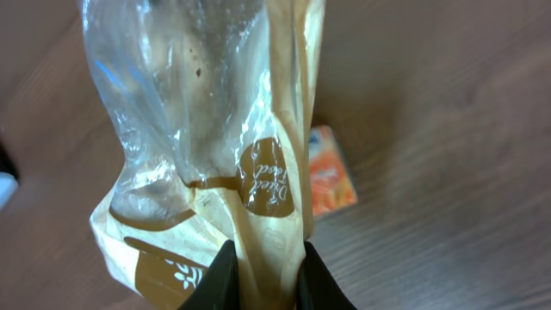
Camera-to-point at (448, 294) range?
Approximately 24.3 centimetres
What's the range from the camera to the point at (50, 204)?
Approximately 40.8 centimetres
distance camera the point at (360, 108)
Approximately 26.7 centimetres
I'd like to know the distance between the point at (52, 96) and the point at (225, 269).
Approximately 47.0 centimetres
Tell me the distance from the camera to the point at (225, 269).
Approximately 7.2 centimetres
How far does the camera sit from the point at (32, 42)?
Approximately 40.9 centimetres
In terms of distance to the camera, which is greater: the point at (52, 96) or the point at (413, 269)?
The point at (52, 96)
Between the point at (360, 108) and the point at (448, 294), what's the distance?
Approximately 18.3 centimetres
